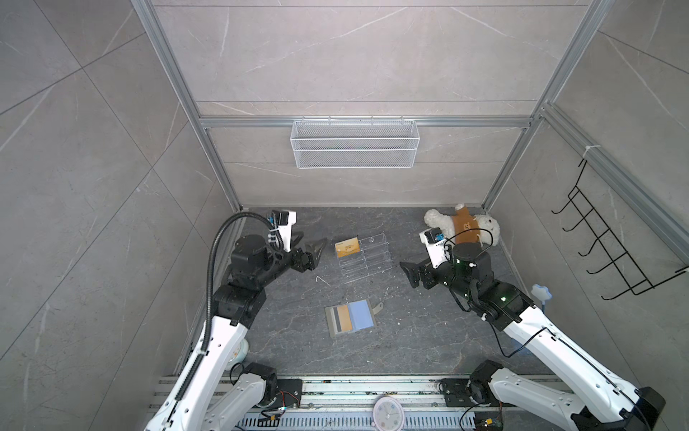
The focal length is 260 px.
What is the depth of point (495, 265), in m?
1.033
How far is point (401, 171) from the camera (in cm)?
113.3
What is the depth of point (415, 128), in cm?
89.8
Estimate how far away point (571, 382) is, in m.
0.433
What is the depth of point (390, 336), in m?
0.861
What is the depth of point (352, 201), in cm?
126.9
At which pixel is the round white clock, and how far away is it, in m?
(388, 412), 0.702 m
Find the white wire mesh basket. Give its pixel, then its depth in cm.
(324, 147), 90.0 cm
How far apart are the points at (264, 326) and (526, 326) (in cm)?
74.7
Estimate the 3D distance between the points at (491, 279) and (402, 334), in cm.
42.0
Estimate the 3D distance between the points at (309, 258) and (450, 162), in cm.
77.6
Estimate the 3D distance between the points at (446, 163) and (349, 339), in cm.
77.9
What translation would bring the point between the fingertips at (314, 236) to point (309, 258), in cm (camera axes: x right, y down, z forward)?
0.1, 4.7, -8.7
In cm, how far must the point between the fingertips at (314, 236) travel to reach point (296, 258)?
10.7
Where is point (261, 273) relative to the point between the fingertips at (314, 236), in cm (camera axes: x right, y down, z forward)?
-8.9, 7.3, -14.3
